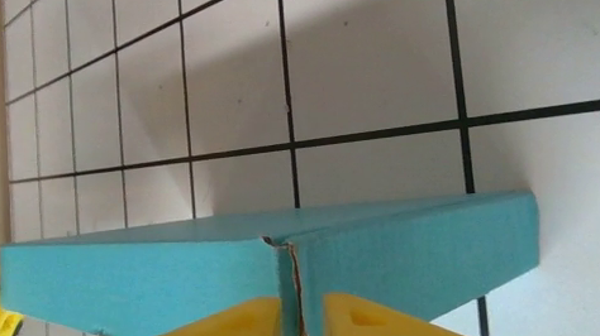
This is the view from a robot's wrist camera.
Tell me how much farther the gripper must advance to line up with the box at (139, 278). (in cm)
It's 3.5 centimetres.
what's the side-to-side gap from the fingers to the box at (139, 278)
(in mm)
Should be 43 millimetres left.
